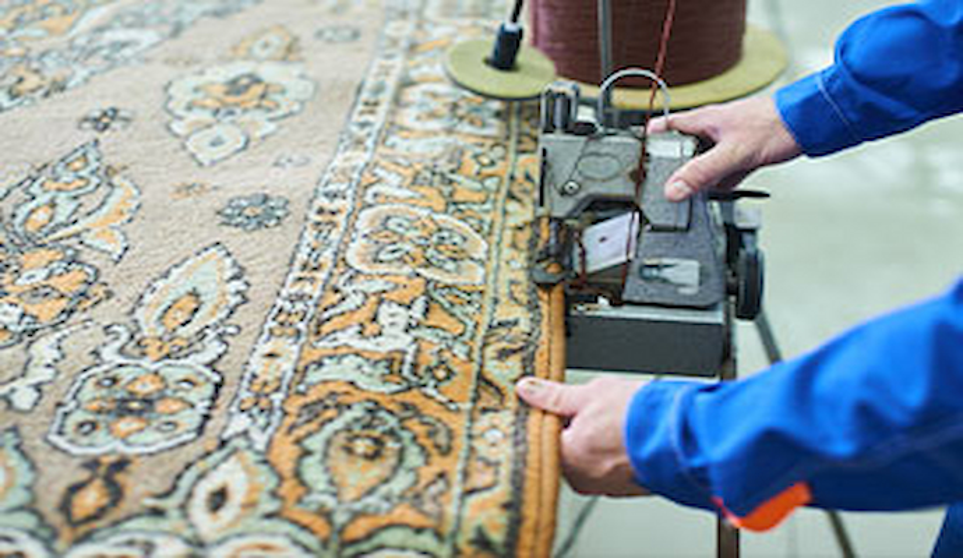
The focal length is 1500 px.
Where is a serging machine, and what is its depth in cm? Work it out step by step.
Location: (638, 243)
Endpoints: (560, 84), (702, 374)
Apparent size = √((702 − 560)² + (374 − 84)²) = 323 px
Actual size ≈ 30.3 cm
Depth = focal length × actual size / apparent size = 1500 × 30.3 / 323 = 140.7 cm
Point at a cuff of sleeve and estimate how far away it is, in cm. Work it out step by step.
Location: (663, 442)
Endpoints: (649, 384), (678, 502)
Apparent size = √((678 − 649)² + (502 − 384)²) = 122 px
Actual size ≈ 9.6 cm
Depth = focal length × actual size / apparent size = 1500 × 9.6 / 122 = 118.0 cm
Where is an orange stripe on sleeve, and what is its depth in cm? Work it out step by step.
Location: (771, 508)
Endpoints: (732, 522), (811, 494)
Apparent size = √((811 − 732)² + (522 − 494)²) = 84 px
Actual size ≈ 6.4 cm
Depth = focal length × actual size / apparent size = 1500 × 6.4 / 84 = 114.3 cm
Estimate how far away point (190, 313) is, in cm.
140.8
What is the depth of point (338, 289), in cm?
143.3
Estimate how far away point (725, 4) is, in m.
1.77
